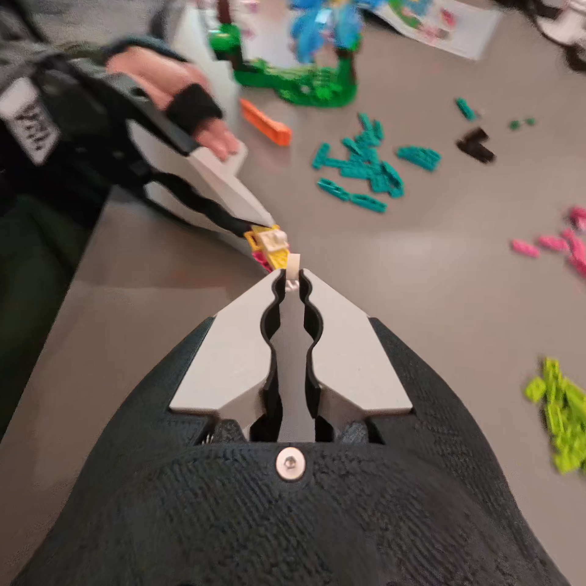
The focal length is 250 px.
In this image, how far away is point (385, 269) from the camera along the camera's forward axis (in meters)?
0.211

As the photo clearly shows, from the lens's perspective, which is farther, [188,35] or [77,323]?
[188,35]

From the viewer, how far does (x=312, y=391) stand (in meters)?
0.072

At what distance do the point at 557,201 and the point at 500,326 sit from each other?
15.6cm

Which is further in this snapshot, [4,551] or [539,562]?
[4,551]

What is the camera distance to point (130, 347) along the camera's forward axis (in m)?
0.182

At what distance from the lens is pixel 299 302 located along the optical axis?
199 mm

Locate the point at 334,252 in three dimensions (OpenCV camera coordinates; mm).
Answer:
(36, -35, 215)

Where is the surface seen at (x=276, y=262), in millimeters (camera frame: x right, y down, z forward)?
(-12, -21, 170)

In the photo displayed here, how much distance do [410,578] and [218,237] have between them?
21.8 cm

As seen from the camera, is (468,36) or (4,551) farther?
(468,36)

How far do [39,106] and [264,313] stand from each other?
204mm

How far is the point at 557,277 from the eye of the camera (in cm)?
21.3

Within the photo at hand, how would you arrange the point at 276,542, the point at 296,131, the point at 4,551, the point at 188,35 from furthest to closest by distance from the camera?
the point at 188,35, the point at 296,131, the point at 4,551, the point at 276,542

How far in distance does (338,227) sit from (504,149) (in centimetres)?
21.2

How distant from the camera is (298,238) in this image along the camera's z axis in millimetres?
219

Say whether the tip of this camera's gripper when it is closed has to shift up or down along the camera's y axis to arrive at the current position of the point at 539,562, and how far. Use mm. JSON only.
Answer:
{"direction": "down", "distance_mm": 59}

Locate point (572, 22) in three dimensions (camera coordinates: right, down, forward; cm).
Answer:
(39.1, -37.9, 34.4)

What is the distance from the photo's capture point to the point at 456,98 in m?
0.289

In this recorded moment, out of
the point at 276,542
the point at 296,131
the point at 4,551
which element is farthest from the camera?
the point at 296,131

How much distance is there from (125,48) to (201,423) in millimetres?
233

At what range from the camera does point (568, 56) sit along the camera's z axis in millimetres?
322

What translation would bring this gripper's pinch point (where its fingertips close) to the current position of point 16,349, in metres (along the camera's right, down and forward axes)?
(-0.195, 0.053, 0.020)

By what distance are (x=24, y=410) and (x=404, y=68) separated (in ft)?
1.638

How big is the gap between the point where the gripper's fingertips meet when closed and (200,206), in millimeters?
95

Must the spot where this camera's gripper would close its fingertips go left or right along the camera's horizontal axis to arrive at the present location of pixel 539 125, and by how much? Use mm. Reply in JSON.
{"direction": "right", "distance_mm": 279}

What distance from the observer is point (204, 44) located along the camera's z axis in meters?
0.309
